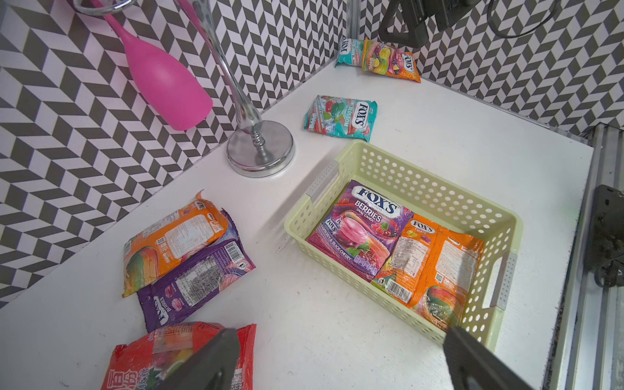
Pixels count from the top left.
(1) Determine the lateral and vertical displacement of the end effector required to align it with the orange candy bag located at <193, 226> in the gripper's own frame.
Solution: left: 22.1 cm and down: 9.9 cm
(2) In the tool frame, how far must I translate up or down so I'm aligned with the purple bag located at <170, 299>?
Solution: down: 17.6 cm
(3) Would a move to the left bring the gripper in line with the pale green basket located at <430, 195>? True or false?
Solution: false
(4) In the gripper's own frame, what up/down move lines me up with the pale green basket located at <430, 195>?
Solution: down: 6.4 cm
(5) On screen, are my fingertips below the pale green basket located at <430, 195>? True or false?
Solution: true
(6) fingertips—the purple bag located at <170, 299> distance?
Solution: around 34.4 cm
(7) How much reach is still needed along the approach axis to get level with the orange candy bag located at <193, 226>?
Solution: around 24.2 cm
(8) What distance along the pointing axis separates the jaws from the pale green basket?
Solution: around 28.3 cm
